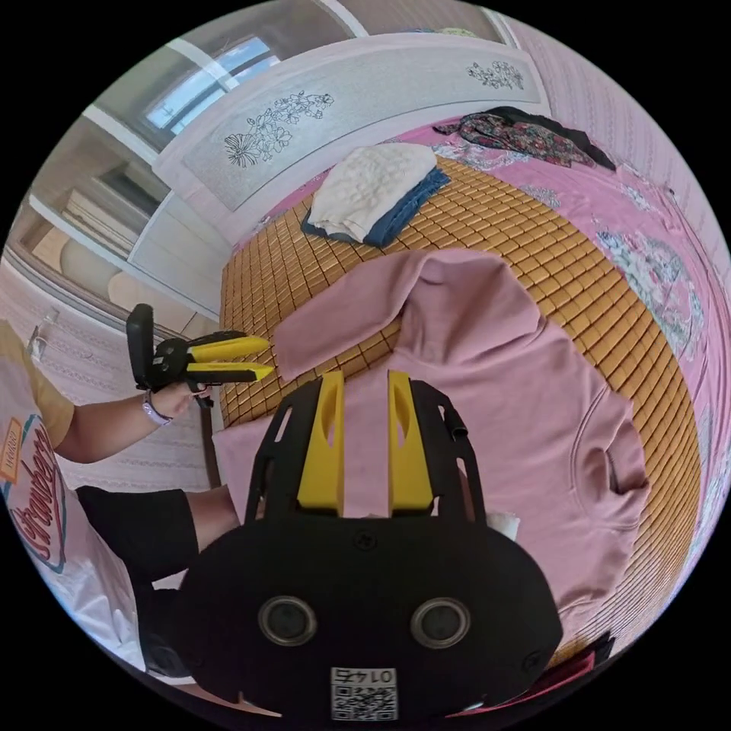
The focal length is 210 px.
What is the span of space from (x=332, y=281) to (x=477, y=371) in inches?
11.39

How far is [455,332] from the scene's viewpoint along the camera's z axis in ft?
0.78

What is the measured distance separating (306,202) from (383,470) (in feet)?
2.40

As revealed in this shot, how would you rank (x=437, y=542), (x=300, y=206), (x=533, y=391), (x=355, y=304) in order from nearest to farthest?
(x=437, y=542) → (x=533, y=391) → (x=355, y=304) → (x=300, y=206)

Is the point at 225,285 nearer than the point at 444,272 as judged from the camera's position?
No

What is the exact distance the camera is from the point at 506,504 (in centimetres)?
17.9

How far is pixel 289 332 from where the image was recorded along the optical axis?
0.36 meters

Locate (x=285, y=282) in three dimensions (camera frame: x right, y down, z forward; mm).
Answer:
(-177, -194, 422)

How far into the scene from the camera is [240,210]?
62.7cm

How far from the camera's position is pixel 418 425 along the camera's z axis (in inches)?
3.25

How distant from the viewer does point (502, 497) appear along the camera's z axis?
18.4 centimetres

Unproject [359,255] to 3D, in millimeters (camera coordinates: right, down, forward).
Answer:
(-15, -213, 356)

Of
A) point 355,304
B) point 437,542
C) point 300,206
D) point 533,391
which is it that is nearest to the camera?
point 437,542

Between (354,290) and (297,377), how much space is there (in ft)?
0.54

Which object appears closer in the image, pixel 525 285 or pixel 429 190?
pixel 525 285

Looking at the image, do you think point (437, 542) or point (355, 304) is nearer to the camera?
point (437, 542)

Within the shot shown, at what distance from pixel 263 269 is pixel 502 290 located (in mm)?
544

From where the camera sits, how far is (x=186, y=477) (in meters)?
0.92

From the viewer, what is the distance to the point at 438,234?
11.95 inches

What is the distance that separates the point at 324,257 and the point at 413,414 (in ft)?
1.35

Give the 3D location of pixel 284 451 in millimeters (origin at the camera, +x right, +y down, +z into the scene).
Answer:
(-30, 29, 72)

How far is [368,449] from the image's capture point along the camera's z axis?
10.03 inches

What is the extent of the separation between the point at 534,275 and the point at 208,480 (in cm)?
170.8
